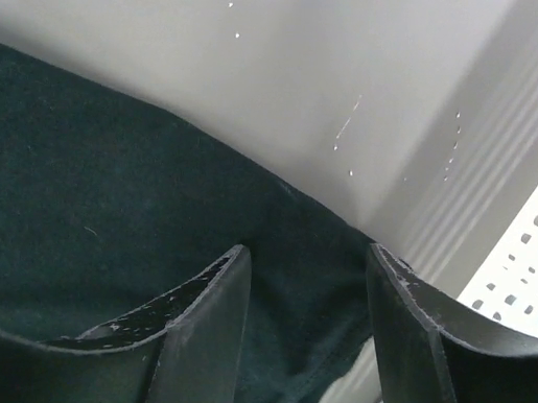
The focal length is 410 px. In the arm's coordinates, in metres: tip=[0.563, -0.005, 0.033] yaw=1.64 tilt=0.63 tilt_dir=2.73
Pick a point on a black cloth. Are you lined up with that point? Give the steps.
Black cloth: pixel (112, 199)
Where the gripper would land if lowered vertically: (305, 249)
Error right in the image ≈ -0.062 m
Error up in the image ≈ 0.024 m
Image right, in the arm's axes = (cos(yaw), sin(yaw)) = (cos(1.64), sin(1.64)) = (-0.069, 0.998)
Image up, in the arm's axes = (-sin(yaw), cos(yaw)) = (-0.998, -0.069)
Move = error right × image right + error up × image up = -0.062 × (-0.069, 0.998) + 0.024 × (-0.998, -0.069) = (-0.020, -0.064) m
Target = tip + move = (0.563, -0.005) + (-0.020, -0.064) = (0.543, -0.069) m
Distance to move = √((-0.020)² + (-0.064)²) = 0.067 m
Lined up (within 0.02 m)? 0.067 ≥ 0.02, so no
